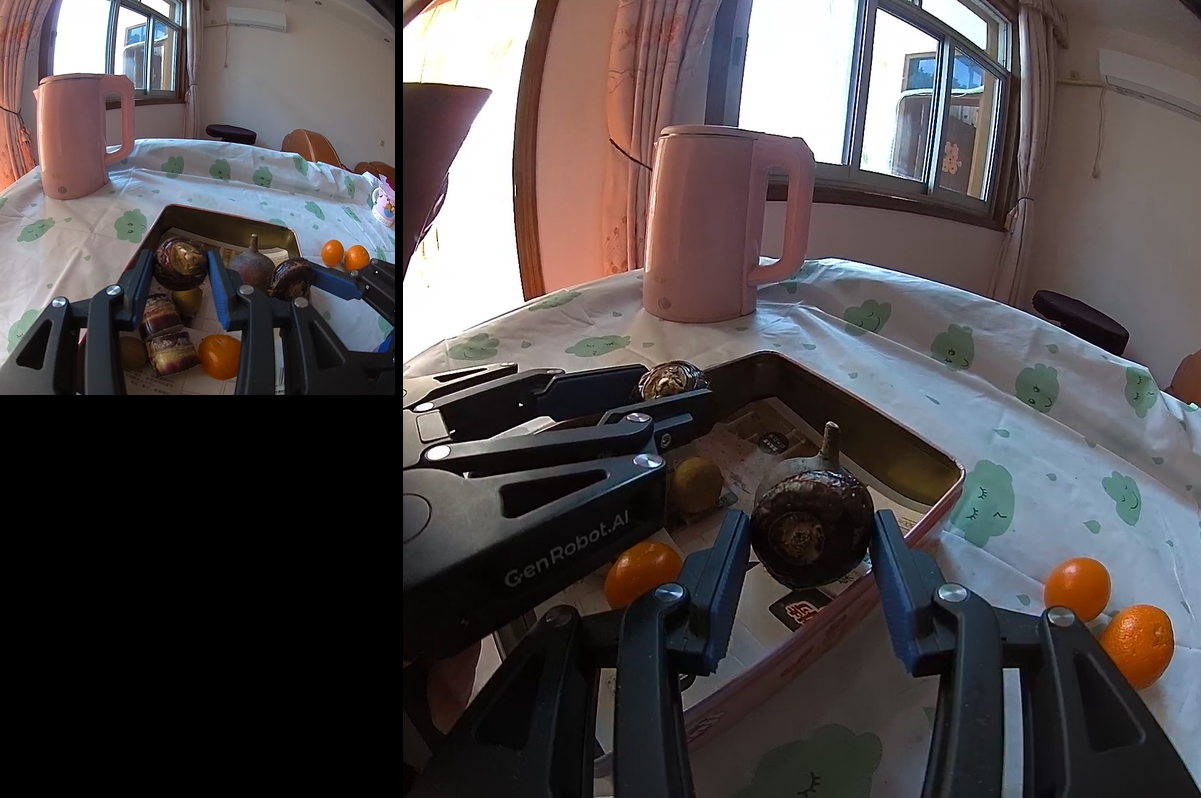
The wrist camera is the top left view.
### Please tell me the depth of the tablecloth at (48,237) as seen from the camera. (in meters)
0.184 m

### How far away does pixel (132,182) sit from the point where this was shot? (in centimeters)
33.0 cm

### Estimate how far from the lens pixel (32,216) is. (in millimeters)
209 mm

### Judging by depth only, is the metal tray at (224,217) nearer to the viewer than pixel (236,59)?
Yes

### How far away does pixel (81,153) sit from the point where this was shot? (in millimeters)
255 mm

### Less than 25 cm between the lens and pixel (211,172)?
No

